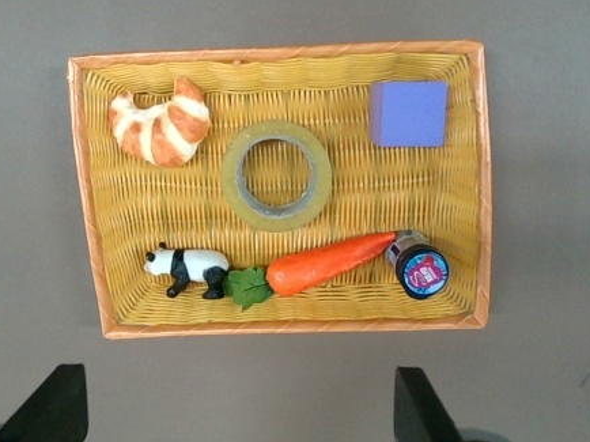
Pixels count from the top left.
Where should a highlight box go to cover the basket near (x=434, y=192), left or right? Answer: right
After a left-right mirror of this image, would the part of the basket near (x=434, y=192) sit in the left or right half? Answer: left
